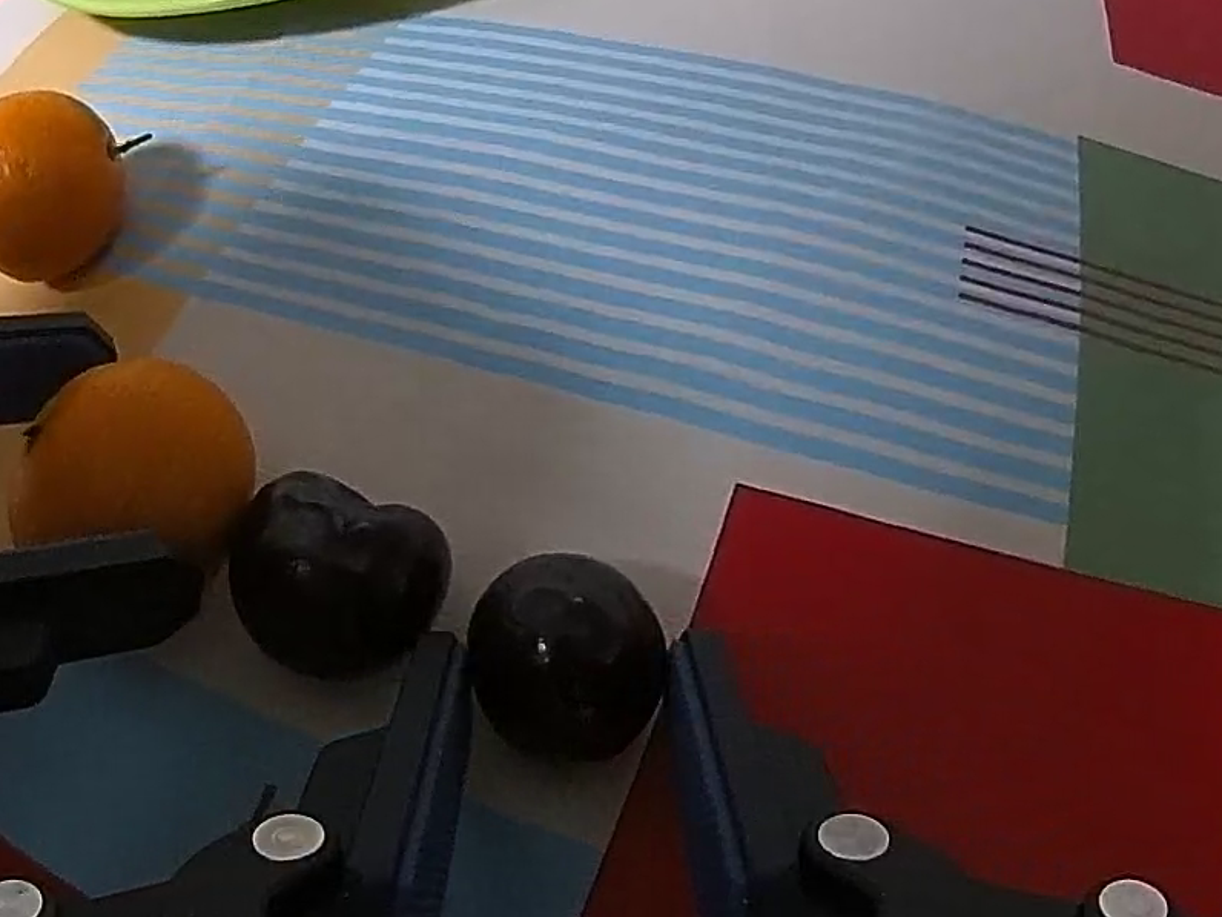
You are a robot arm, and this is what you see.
After turning the image a quarter turn clockwise, would the dark fruit at [565, 647] sit below or above the orange at [138, 446]? below
To tow the dark fruit at [565, 647] farther from the orange at [138, 446], which way should the robot drag it, right or left? right
